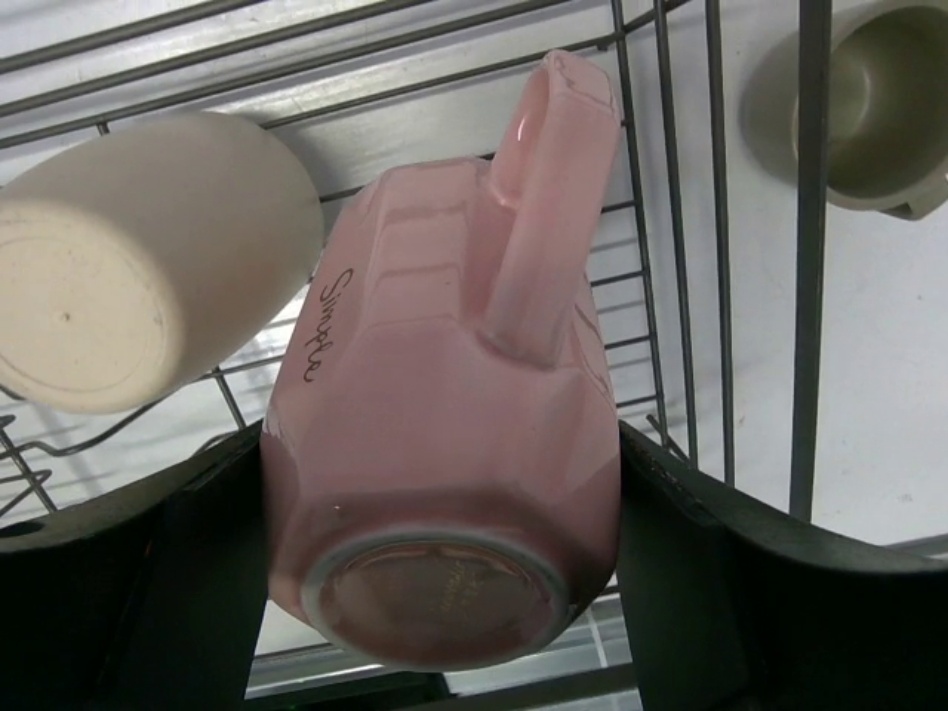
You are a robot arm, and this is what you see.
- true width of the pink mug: 0.064 m
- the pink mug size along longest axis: 0.110 m
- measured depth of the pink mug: 0.093 m
